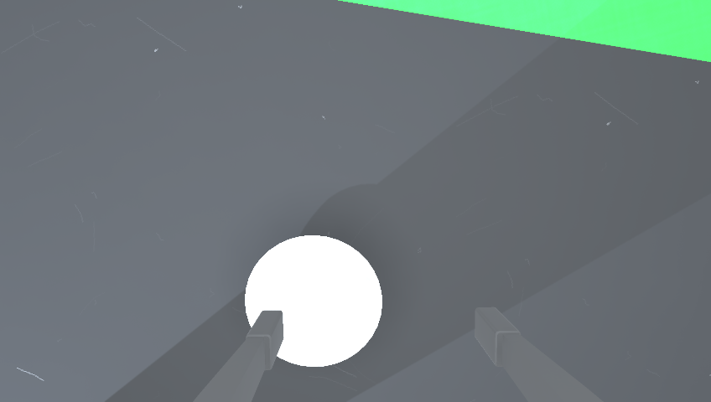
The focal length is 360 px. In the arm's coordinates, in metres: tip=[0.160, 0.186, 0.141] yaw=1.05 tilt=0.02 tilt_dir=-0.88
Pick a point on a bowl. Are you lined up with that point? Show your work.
Bowl: pixel (317, 298)
Spot straight below the gripper: (371, 270)
Error right in the picture: about -0.037 m
Error up in the picture: about -0.028 m
Picture right, in the arm's axes = (cos(yaw), sin(yaw)) = (cos(1.05), sin(1.05)) = (0.498, 0.867)
Picture up, in the arm's axes = (-sin(yaw), cos(yaw)) = (-0.867, 0.498)
Move = error right * picture right + error up * picture up = -0.037 * (0.498, 0.867) + (-0.028) * (-0.867, 0.498) = (0.006, -0.046) m
Goal = tip + move = (0.160, 0.186) + (0.006, -0.046) = (0.166, 0.140) m
Length of the move = sqrt(0.006^2 + (-0.046)^2) = 0.046 m
Lined up (within 0.02 m)? 0.046 >= 0.02, so no
